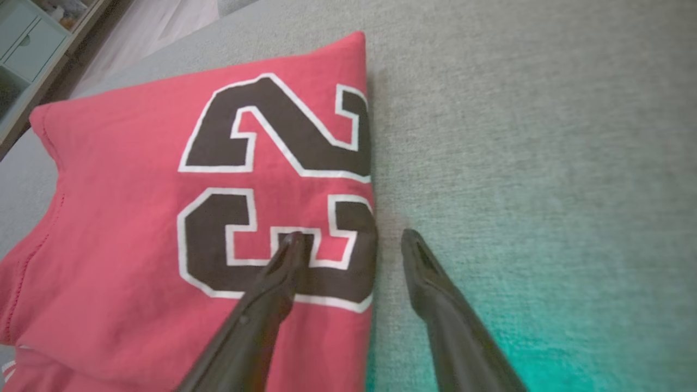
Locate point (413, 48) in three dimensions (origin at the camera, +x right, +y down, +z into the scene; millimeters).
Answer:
(31, -80, 126)

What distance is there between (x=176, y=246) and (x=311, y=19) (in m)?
0.166

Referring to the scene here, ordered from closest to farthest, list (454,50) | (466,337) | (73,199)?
(466,337), (454,50), (73,199)

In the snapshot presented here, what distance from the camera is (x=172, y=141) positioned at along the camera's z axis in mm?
111

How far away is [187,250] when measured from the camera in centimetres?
10.0

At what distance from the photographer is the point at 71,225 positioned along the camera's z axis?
0.134 meters

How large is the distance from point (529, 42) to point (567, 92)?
0.030 m

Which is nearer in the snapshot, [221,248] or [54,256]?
[221,248]

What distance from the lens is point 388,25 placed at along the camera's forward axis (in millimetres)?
140

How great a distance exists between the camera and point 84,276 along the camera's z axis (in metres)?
0.117

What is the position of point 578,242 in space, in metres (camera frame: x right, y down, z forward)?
(0.067, 0.007, 0.076)

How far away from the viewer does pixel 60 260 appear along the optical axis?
13.1 cm

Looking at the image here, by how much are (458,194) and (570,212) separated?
0.033 meters

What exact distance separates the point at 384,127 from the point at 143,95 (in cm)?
11.9

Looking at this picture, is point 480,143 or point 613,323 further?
point 480,143

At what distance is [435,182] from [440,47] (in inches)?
2.76

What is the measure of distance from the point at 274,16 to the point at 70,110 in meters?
0.147

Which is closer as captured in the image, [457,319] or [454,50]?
[457,319]

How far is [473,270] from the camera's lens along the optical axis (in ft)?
0.274

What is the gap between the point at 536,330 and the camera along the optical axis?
7.3 centimetres

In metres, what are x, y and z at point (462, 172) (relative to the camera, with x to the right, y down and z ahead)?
(0.040, -0.016, 0.095)

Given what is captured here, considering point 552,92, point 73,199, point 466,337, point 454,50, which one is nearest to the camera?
point 466,337

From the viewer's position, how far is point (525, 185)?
0.086 m
